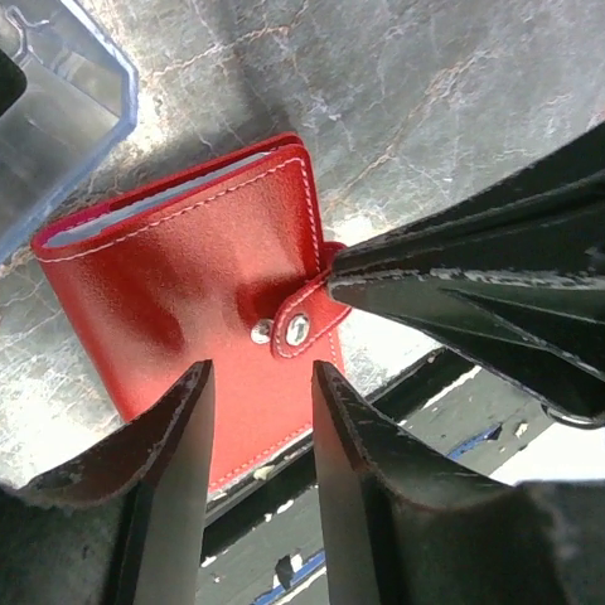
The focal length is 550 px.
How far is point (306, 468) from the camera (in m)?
0.26
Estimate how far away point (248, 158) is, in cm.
14.5
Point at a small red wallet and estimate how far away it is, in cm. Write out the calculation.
Pixel: (188, 265)
Edge pixels: (97, 370), (324, 283)
Span in the image = √((324 - 97)² + (370 - 283)²) = 243 px
Physical span ≈ 6.9 cm
Depth = focal length × physical span / span in the image = 550 × 6.9 / 243 = 15.6 cm
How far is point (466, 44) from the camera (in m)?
0.17
